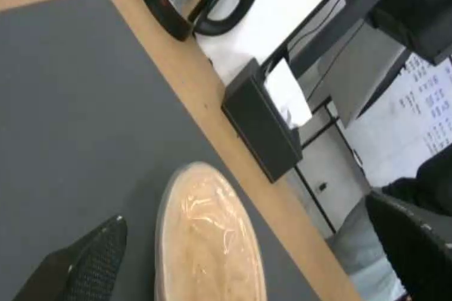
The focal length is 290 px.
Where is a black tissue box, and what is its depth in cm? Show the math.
Pixel: (249, 107)
Opposite edges: (239, 134), (278, 112)
Size in the image = √((278 − 239)² + (134 − 112)²) = 45 px
Physical size ≈ 9.6 cm
Distance = focal length × physical size / size in the image = 290 × 9.6 / 45 = 61.9 cm
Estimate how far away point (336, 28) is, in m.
0.770
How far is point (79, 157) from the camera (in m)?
0.294
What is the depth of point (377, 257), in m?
1.190
